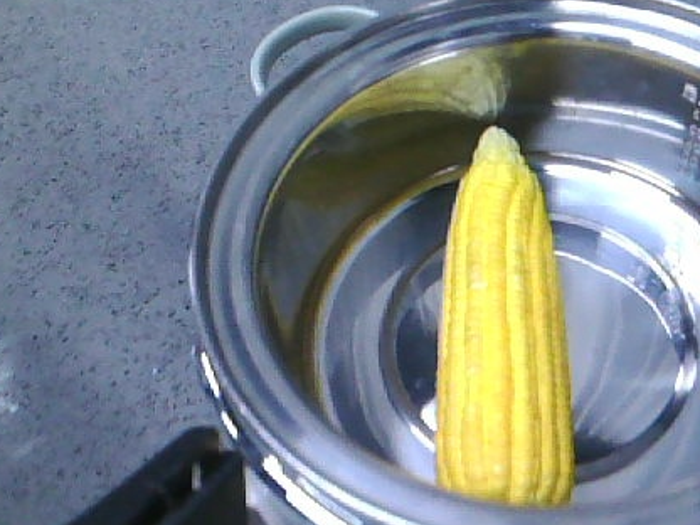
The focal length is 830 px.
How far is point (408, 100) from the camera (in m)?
0.346
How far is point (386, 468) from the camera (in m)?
0.237
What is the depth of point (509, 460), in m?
0.266
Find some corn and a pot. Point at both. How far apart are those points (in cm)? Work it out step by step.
Corn: pixel (503, 325), depth ≈ 30.0 cm
Pot: pixel (638, 332), depth ≈ 36.0 cm
Difference in the image plane ≈ 6.2 cm
Depth difference = 36.0 - 30.0 = 6.0 cm
Straight-line distance = √(difference in the image plane² + depth difference²) = √(6.2² + 6.0²) = 8.6 cm
